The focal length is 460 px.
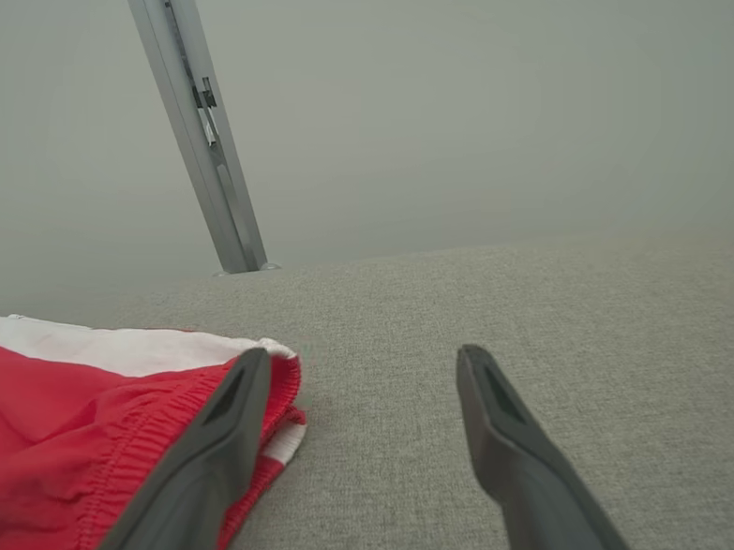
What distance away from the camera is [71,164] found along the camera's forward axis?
2.079ft

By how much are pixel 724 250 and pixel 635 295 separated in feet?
0.331

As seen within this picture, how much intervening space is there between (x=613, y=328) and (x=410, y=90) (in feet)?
1.403

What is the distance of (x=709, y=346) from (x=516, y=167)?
0.429 meters

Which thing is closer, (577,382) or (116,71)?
(577,382)

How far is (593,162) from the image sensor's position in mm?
618

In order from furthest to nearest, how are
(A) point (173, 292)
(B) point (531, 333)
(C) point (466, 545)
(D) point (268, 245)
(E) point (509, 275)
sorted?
(D) point (268, 245)
(A) point (173, 292)
(E) point (509, 275)
(B) point (531, 333)
(C) point (466, 545)

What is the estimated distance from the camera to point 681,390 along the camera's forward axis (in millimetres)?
209

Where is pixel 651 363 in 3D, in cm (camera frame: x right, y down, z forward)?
(14.2, 4.4, 22.8)

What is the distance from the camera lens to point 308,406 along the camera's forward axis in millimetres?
225

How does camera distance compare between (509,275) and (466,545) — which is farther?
(509,275)

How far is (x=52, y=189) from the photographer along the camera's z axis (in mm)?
649

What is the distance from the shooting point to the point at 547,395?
215 millimetres

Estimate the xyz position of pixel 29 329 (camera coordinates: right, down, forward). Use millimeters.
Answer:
(-223, 36, 295)

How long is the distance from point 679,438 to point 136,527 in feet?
0.678

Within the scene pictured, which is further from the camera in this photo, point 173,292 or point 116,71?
point 116,71

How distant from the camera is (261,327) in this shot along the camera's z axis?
0.994 ft

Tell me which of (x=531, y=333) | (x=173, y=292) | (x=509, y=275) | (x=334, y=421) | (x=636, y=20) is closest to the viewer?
(x=334, y=421)

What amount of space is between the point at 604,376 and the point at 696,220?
55.0 centimetres

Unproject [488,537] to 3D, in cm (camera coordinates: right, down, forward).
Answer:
(4.3, 9.3, 15.5)

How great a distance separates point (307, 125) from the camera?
2.015 feet

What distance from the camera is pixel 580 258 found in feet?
1.133

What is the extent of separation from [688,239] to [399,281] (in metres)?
0.222
